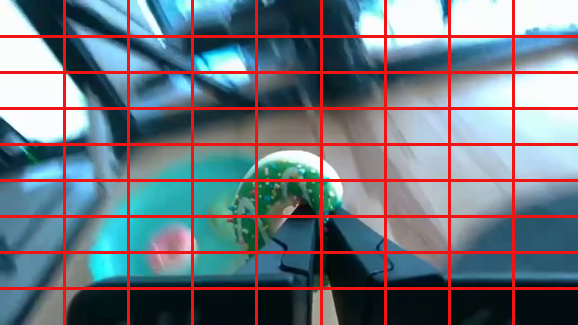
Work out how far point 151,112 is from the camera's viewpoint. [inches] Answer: Approximately 20.2 in
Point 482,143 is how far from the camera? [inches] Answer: Approximately 12.7 in
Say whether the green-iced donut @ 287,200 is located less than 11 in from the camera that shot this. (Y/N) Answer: Y
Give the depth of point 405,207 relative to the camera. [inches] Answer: Approximately 11.1 in
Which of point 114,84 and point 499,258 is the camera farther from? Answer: Point 114,84
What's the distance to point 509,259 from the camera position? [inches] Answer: Approximately 8.8 in
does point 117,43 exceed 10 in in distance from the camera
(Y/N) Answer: Y
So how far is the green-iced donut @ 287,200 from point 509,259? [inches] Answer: Approximately 8.4 in
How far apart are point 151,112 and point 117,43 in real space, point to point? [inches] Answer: Approximately 5.6 in
